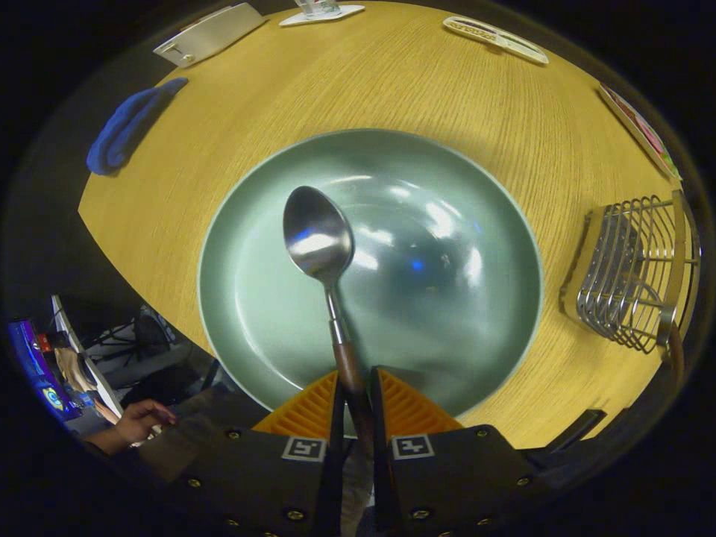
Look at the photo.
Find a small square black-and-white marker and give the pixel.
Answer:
(x=303, y=448)
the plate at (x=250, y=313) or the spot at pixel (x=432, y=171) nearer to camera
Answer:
the spot at pixel (x=432, y=171)
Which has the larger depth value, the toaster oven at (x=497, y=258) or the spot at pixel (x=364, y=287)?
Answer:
can't see any toaster oven
